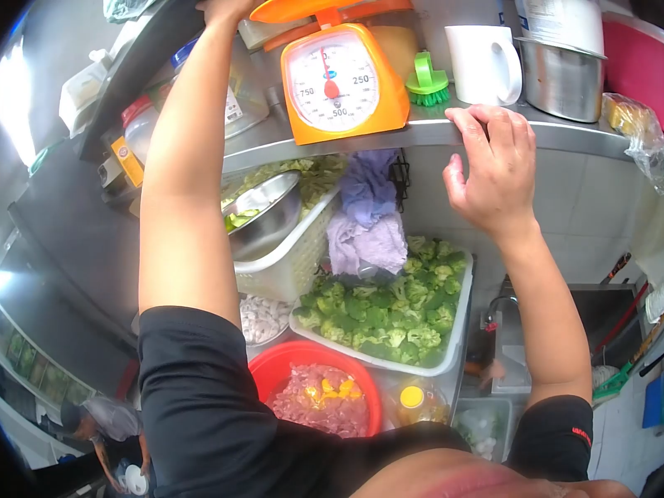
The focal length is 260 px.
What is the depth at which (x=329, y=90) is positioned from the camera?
219 mm

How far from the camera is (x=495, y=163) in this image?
182 millimetres

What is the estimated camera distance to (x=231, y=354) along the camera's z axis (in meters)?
0.157

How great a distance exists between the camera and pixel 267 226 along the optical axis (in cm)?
33.5

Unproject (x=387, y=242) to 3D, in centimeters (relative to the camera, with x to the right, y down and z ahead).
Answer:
(8.6, -1.0, 39.4)

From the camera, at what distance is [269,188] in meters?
0.401

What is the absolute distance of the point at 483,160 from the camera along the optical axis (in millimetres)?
185

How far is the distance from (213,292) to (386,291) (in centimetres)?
46.3

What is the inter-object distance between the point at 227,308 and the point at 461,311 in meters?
0.490

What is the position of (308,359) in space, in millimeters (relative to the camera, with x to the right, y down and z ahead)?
(-75, 343, 738)

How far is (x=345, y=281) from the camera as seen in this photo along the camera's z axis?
26.20 inches

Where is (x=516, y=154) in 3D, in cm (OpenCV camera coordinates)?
(16.5, -8.4, 17.3)

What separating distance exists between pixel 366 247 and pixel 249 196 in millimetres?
226

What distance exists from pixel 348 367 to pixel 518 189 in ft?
2.040

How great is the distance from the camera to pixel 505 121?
0.531ft

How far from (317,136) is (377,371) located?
2.301 feet

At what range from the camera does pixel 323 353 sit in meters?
0.692
